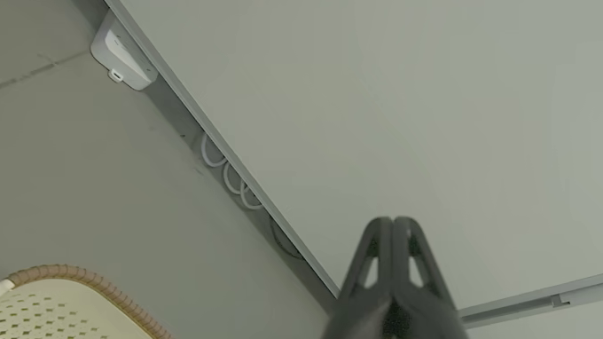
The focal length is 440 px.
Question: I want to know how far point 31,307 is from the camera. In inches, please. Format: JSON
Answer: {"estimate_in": 16.9}

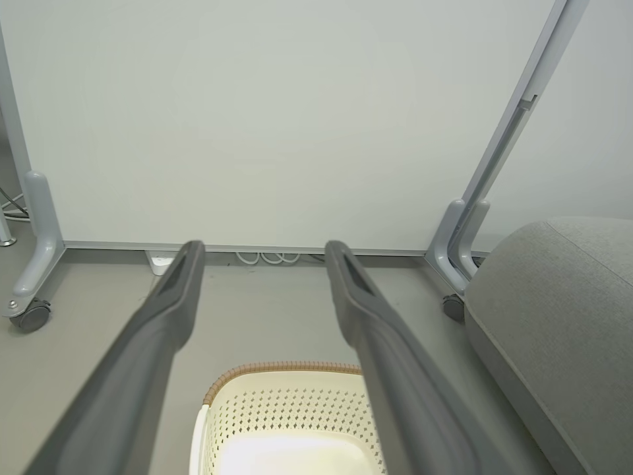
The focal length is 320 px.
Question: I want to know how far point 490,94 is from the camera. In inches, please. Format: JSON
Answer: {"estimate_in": 27.3}

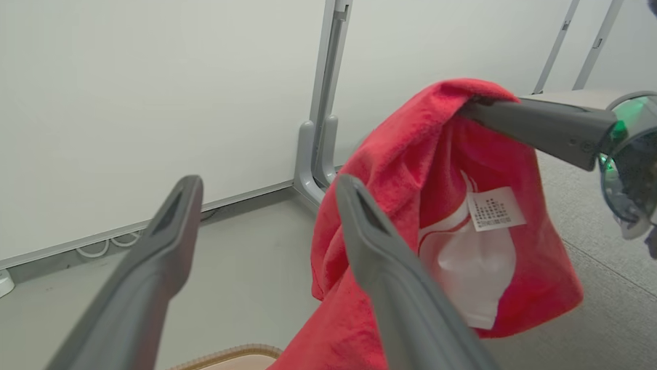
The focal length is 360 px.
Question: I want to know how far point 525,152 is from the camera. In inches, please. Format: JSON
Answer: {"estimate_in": 7.8}

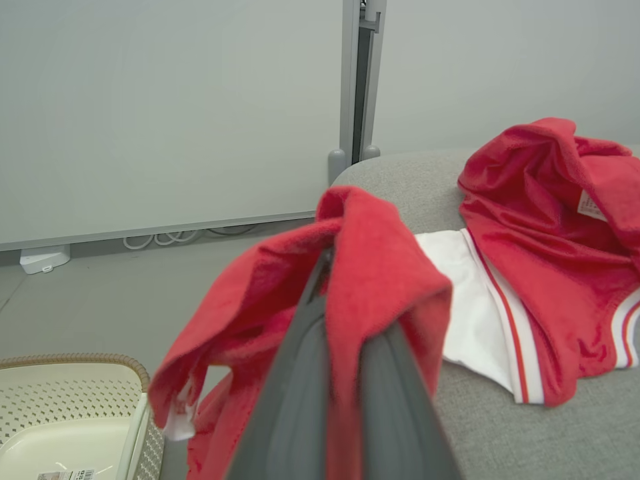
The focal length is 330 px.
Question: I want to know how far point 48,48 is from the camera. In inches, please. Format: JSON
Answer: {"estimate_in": 20.6}

